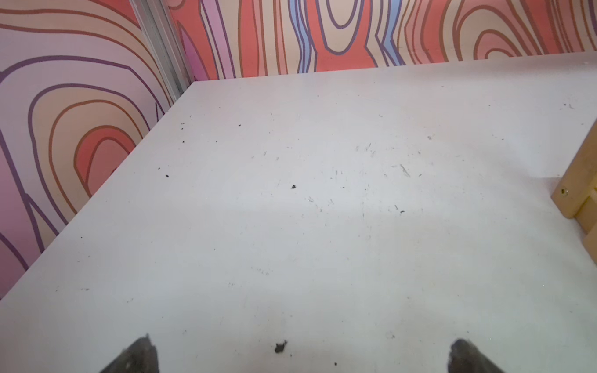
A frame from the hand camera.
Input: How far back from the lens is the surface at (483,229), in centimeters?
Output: 20.7 centimeters.
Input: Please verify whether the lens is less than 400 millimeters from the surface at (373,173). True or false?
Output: True.
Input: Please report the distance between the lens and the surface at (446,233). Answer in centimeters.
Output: 20.9 centimeters.
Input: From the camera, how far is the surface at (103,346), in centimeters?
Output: 18.7 centimeters.
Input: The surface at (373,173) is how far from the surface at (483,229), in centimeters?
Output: 9.4 centimeters.
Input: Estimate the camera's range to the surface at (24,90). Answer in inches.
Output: 11.2 inches.
